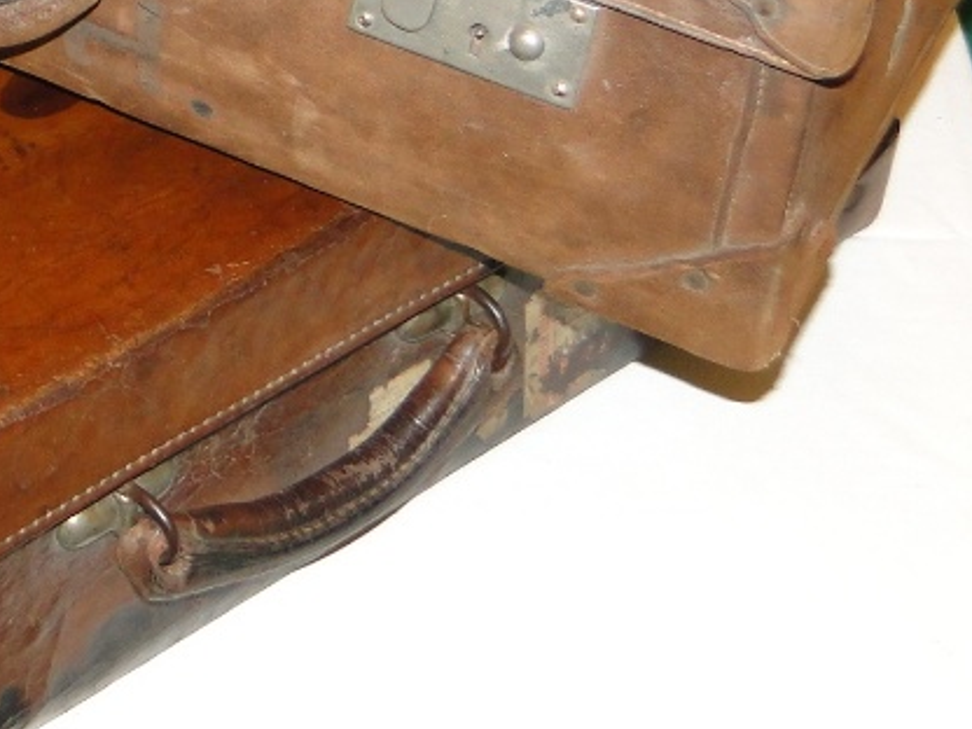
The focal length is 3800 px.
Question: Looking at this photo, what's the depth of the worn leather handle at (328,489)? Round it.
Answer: About 1.25 m

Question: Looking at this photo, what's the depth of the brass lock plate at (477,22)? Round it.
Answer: About 1.19 m

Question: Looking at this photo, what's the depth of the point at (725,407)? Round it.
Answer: About 1.32 m

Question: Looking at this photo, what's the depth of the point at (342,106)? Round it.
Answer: About 1.23 m

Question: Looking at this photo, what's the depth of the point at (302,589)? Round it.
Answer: About 1.27 m

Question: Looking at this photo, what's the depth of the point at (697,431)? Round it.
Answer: About 1.32 m

